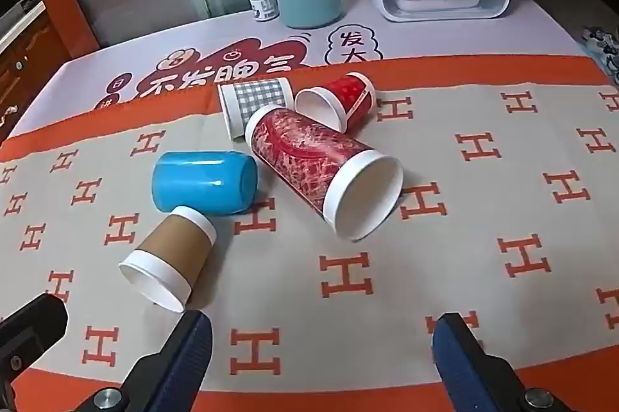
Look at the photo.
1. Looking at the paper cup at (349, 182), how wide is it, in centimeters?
7.6 centimeters.
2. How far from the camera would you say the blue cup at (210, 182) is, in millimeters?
411 millimeters.
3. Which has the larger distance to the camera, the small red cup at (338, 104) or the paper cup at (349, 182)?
The small red cup.
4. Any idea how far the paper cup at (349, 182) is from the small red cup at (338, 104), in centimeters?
14.9 centimeters.
